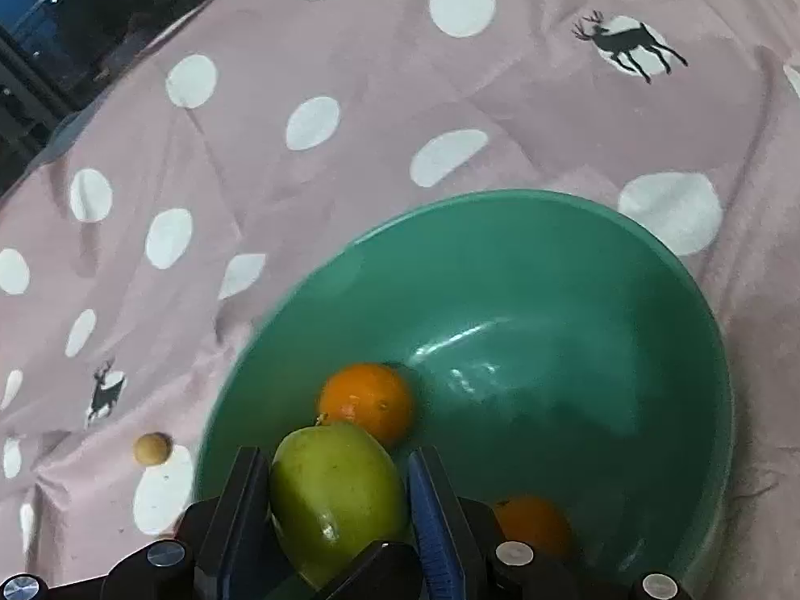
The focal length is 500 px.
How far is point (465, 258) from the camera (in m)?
0.228
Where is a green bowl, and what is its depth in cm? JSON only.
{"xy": [561, 352], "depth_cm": 21.8}
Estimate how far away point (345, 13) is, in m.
0.458
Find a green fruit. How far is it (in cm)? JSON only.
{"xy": [337, 494], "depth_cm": 11.0}
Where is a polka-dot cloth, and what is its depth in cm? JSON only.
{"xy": [516, 0], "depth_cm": 36.7}
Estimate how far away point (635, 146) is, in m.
0.274
